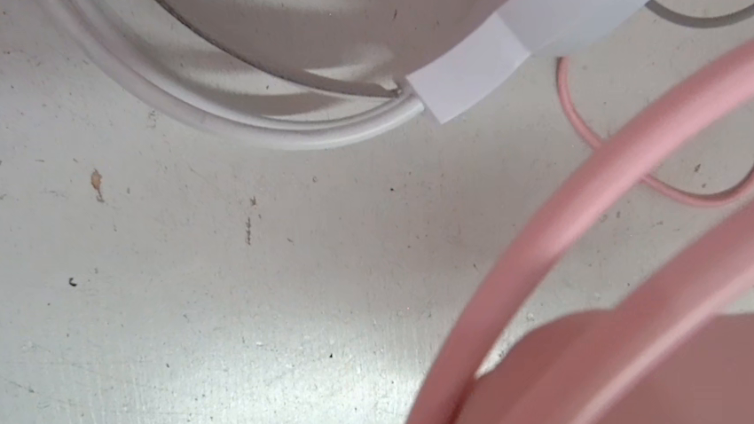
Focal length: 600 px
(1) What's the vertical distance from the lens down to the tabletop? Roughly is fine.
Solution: The camera is 0.24 m above the tabletop.
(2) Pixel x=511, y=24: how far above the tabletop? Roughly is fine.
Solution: Measured up from the tabletop, pixel x=511, y=24 is at 0.06 m.
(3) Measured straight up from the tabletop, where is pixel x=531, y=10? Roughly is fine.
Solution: Pixel x=531, y=10 is 0.07 m above the tabletop.
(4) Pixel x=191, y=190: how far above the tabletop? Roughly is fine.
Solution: Relative to the tabletop, the height of pixel x=191, y=190 is 0.00 m.
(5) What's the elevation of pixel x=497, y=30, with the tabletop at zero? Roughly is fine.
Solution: Relative to the tabletop, the height of pixel x=497, y=30 is 0.06 m.
